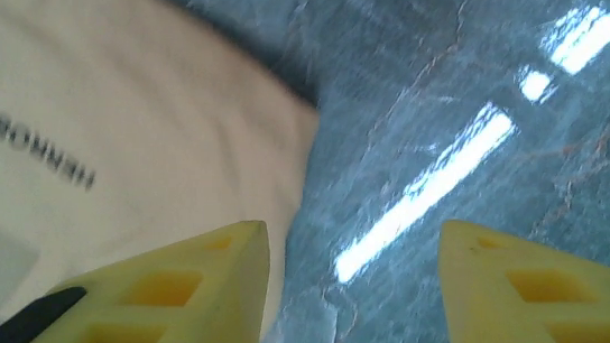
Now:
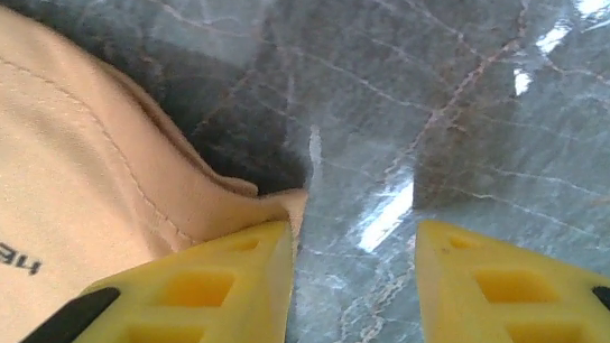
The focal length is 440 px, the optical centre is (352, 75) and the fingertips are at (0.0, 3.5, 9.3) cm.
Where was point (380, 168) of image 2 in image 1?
[364, 131]
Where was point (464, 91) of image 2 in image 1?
[423, 76]
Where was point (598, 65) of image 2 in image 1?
[506, 63]
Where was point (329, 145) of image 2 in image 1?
[330, 112]
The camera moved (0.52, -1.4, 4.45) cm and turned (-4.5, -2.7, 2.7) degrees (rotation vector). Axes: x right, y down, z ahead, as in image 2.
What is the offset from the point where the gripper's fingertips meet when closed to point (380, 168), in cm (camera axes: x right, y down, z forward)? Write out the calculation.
Same point in image 1: (364, 131)
Lens distortion: small
With the camera's turn undone = (364, 131) rotated by (4.5, 2.7, -2.7) degrees = (386, 95)
Shift in y = 95 - 168 = -73 px
Pixels from centre = 95 - 75 = 20 px
Depth = (focal length · move down - pixels from centre · move ahead) / shift = (440 · (-1.4) - 20 · 4.45) / (-73) = (-616 - 89) / (-73) = -705 / (-73) = 9.7 cm
Right of the camera = (x - centre x) · depth / focal length = (380 - 352) · 9.7 / 440 = 0.6 cm
Down from the camera = (y - centre y) · depth / focal length = (168 - 75) · 9.7 / 440 = 2.1 cm
From the fingertips = (right, down, depth) - fingertips = (0.6, 2.1, 9.7) - (0.0, 3.5, 9.3) = (0.6, -1.4, 0.4) cm
Between the fingers? maybe
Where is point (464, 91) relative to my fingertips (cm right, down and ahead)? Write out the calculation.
Same point in image 1: (423, 76)
Lens distortion: small
With the camera's turn undone = (423, 76) rotated by (4.5, 2.7, -2.7) degrees = (444, 37)
Shift in y = 37 - 91 = -54 px
Pixels from centre = 37 - 75 = -38 px
Depth = (focal length · move down - pixels from centre · move ahead) / shift = (440 · (-1.4) - (-38) · 4.45) / (-54) = (-616 - (-169.1)) / (-54) = -446.9 / (-54) = 8.3 cm
Right of the camera = (x - centre x) · depth / focal length = (464 - 352) · 8.3 / 440 = 2.1 cm
Down from the camera = (y - centre y) · depth / focal length = (91 - 75) · 8.3 / 440 = 0.3 cm
From the fingertips = (right, down, depth) - fingertips = (2.1, 0.3, 8.3) - (0.0, 3.5, 9.3) = (2.1, -3.2, -1.0) cm
Between the fingers? no
